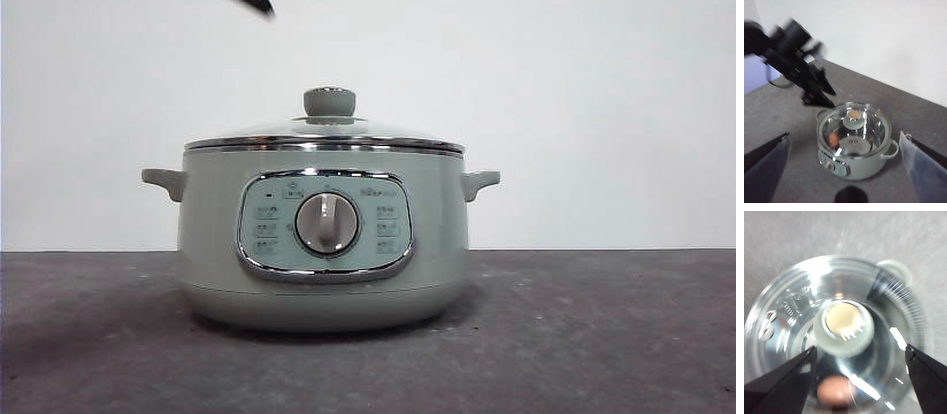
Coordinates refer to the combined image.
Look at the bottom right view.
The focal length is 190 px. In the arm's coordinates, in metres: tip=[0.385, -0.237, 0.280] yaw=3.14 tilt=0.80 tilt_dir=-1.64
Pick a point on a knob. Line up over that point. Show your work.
Knob: pixel (844, 327)
Going straight down, the gripper lands at: (853, 385)
Gap right in the image ~ -0.014 m
Gap up in the image ~ 0.042 m
Image right, in the arm's axes = (cos(yaw), sin(yaw)) = (cos(3.14), sin(3.14)) = (-1.000, 0.002)
Image up, in the arm's axes = (-sin(yaw), cos(yaw)) = (-0.002, -1.000)
Move = gap right * image right + gap up * image up = -0.014 * (-1.000, 0.002) + 0.042 * (-0.002, -1.000) = (0.014, -0.042) m
New position = tip + move = (0.385, -0.237) + (0.014, -0.042) = (0.399, -0.279) m
Length of the move = sqrt(0.014**2 + (-0.042)**2) = 0.044 m
Lined up already (within 0.02 m)? 0.044 >= 0.02, so no
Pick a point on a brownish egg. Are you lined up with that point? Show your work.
Brownish egg: pixel (836, 391)
Going straight down, the gripper lands at: (853, 385)
Gap right in the image ~ -0.027 m
Gap up in the image ~ -0.015 m
Image right, in the arm's axes = (cos(yaw), sin(yaw)) = (cos(3.14), sin(3.14)) = (-1.000, 0.002)
Image up, in the arm's axes = (-sin(yaw), cos(yaw)) = (-0.002, -1.000)
Move = gap right * image right + gap up * image up = -0.027 * (-1.000, 0.002) + (-0.015) * (-0.002, -1.000) = (0.027, 0.015) m
New position = tip + move = (0.385, -0.237) + (0.027, 0.015) = (0.412, -0.222) m
Length of the move = sqrt(0.027**2 + 0.015**2) = 0.031 m
Lined up (within 0.02 m)? 0.031 >= 0.02, so no
